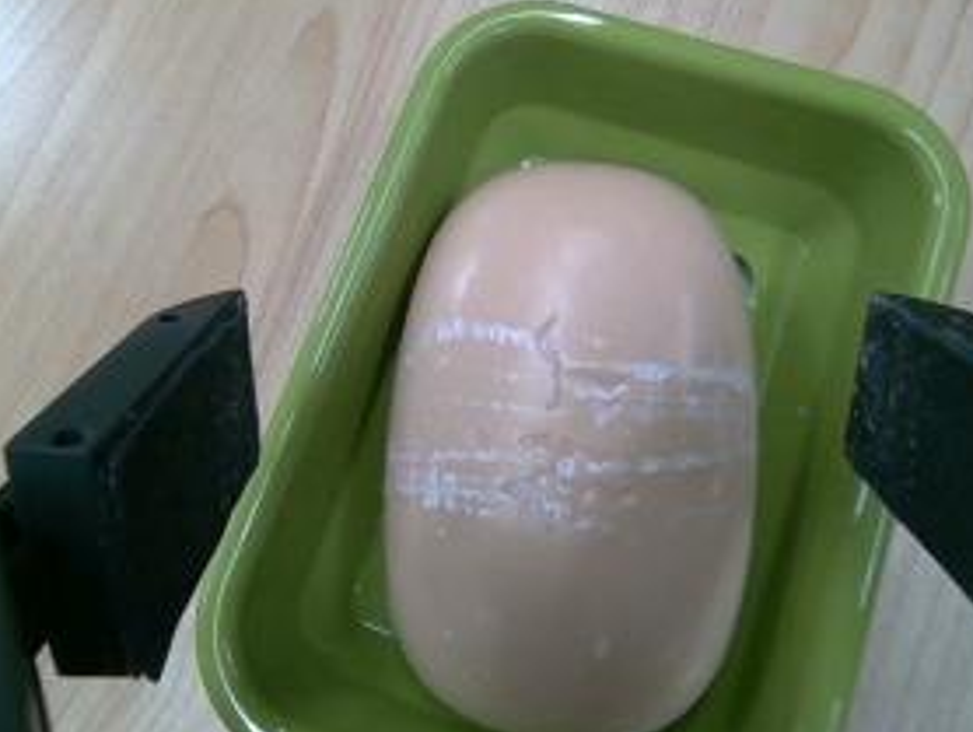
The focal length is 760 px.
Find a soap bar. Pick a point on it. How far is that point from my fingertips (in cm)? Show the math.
Where the fingertips would meet: pixel (544, 336), depth: about 11.2 cm
Soap bar: pixel (575, 436), depth: about 10.6 cm
Forward = object depth - fingertip depth = 10.6 - 11.2 = -0.6 cm
Right of the fingertips: about 0.4 cm
Down from the fingertips: about 1.4 cm
Straight-line distance = sqrt(forward^2 + right^2 + down^2) = sqrt((-0.6)^2 + 0.4^2 + 1.4^2) = 1.6 cm
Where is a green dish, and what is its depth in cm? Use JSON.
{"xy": [817, 166], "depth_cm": 13.1}
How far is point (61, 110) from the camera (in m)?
0.179
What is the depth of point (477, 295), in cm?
10.3
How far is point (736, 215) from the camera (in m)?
0.147
